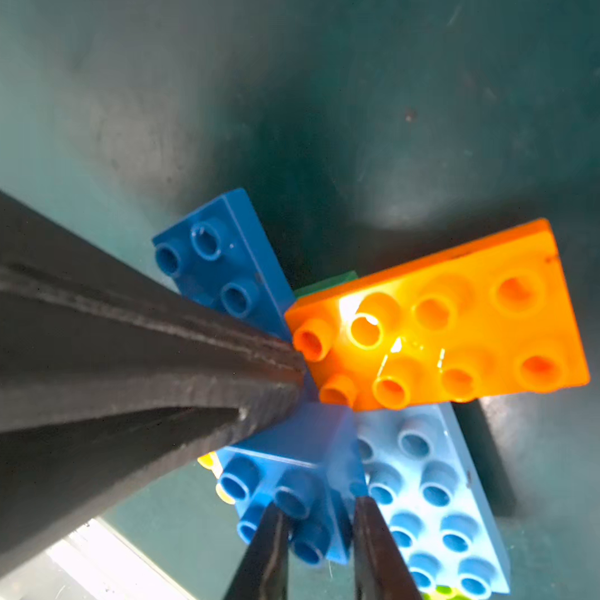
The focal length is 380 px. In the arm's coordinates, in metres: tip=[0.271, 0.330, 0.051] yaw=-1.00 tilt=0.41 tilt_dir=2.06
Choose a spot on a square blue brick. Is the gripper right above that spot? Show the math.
Square blue brick: pixel (424, 487)
Going straight down, the gripper lands at: (307, 525)
Offset right in the picture ≈ 0.026 m
Offset up in the picture ≈ 0.000 m
Picture right, in the arm's axes = (cos(yaw), sin(yaw)) = (cos(-1.00), sin(-1.00)) = (0.540, -0.841)
Picture up, in the arm's axes = (-sin(yaw), cos(yaw)) = (0.841, 0.540)
Move = offset right × picture right + offset up × picture up = 0.026 × (0.540, -0.841) + 0.000 × (0.841, 0.540) = (0.014, -0.022) m
Target = tip + move = (0.271, 0.330) + (0.014, -0.022) = (0.285, 0.308) m
Distance to move = √(0.014² + (-0.022)²) = 0.026 m
Lined up (within 0.02 m)? 0.026 ≥ 0.02, so no
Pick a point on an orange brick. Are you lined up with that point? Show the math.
Orange brick: pixel (458, 324)
Going straight down, the gripper lands at: (307, 525)
Offset right in the picture ≈ 0.027 m
Offset up in the picture ≈ 0.047 m
Picture right, in the arm's axes = (cos(yaw), sin(yaw)) = (cos(-1.00), sin(-1.00)) = (0.540, -0.841)
Picture up, in the arm's axes = (-sin(yaw), cos(yaw)) = (0.841, 0.540)
Move = offset right × picture right + offset up × picture up = 0.027 × (0.540, -0.841) + 0.047 × (0.841, 0.540) = (0.054, 0.003) m
Target = tip + move = (0.271, 0.330) + (0.054, 0.003) = (0.325, 0.333) m
Distance to move = √(0.054² + 0.003²) = 0.054 m
Lined up (within 0.02 m)? 0.054 ≥ 0.02, so no
